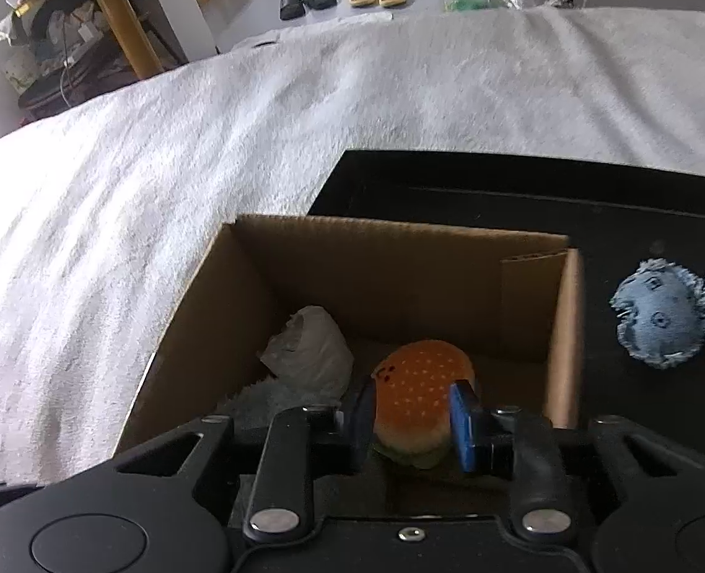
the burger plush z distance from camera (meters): 0.179
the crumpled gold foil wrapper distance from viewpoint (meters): No crumpled gold foil wrapper in view
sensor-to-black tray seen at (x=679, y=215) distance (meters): 0.225
